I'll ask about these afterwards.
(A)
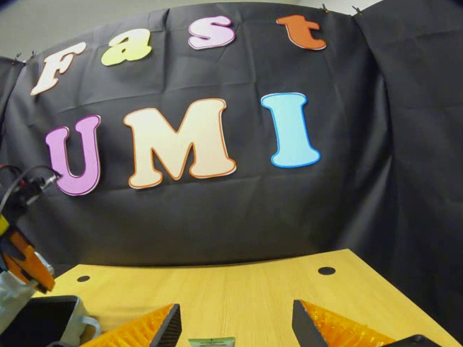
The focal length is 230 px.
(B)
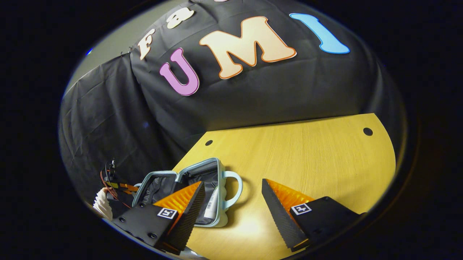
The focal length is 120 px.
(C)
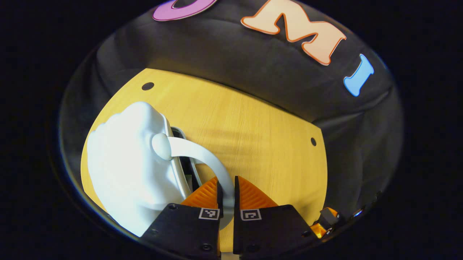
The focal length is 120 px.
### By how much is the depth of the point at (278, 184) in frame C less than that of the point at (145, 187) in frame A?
37.0 centimeters.

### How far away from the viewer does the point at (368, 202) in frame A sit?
Approximately 76.2 centimeters.

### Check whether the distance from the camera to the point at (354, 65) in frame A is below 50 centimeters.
No.

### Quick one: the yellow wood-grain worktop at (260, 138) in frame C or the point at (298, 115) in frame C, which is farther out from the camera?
The point at (298, 115) in frame C.

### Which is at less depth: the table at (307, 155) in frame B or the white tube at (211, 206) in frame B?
The white tube.

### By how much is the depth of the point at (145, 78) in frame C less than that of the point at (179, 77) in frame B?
19.2 centimeters.

